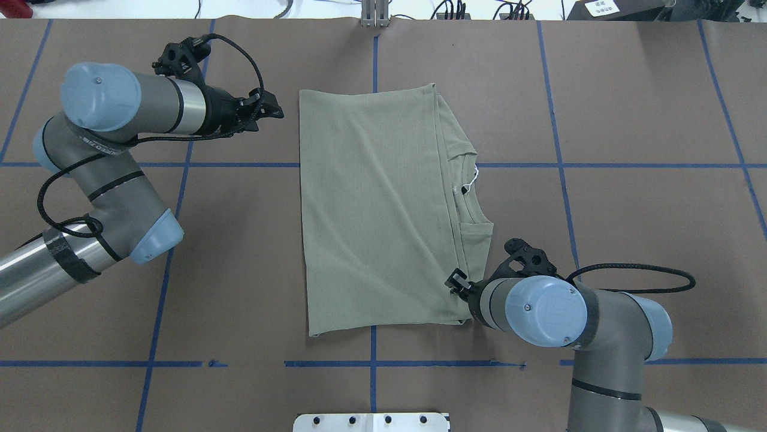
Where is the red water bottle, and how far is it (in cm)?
(11, 9), 112.1 cm
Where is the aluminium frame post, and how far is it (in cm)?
(374, 13), 99.0 cm
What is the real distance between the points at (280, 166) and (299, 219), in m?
0.129
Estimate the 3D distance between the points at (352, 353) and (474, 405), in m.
0.233
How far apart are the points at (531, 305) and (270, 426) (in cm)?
51.5
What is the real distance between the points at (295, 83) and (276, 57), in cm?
8.2
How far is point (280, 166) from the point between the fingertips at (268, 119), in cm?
14.5
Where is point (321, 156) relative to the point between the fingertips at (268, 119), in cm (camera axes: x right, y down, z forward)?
7.9, 5.1, 12.2
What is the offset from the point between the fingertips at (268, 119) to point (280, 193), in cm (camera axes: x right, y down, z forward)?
-0.3, 13.1, 10.5
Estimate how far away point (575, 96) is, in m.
0.971
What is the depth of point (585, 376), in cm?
49.3
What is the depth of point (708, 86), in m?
0.980
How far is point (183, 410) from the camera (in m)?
0.728
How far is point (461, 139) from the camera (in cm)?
91.3
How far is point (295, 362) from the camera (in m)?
0.760
